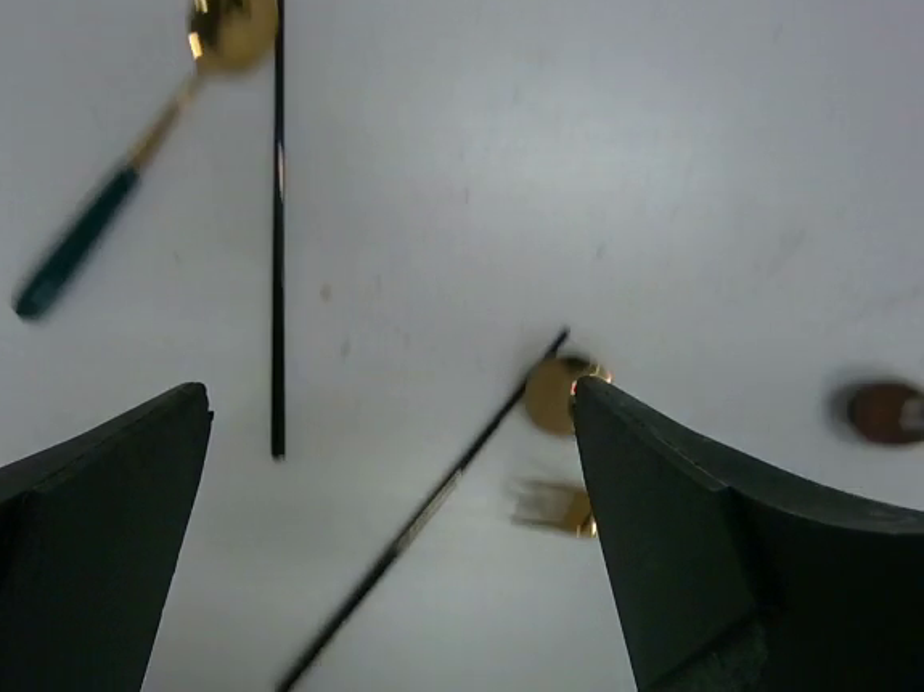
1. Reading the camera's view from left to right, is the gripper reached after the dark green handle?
yes
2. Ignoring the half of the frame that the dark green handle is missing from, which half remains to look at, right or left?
left
